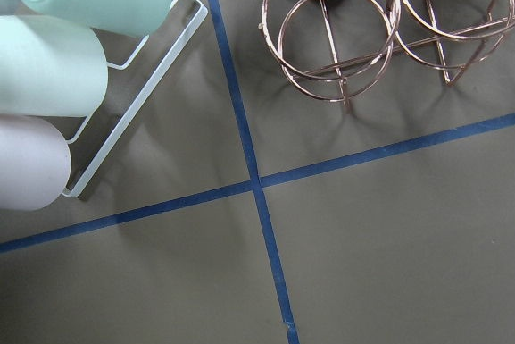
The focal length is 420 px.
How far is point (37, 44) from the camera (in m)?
0.273
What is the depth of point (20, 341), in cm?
43.4
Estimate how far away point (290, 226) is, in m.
0.385
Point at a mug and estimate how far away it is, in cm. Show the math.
Pixel: (121, 5)
Endpoints: (29, 7), (169, 7)
Size in pixels = 169 − 29 = 140 px
Real size ≈ 9.1 cm
Distance from the camera = focal length × real size ÷ size in pixels = 420 × 9.1 ÷ 140 = 27.3 cm
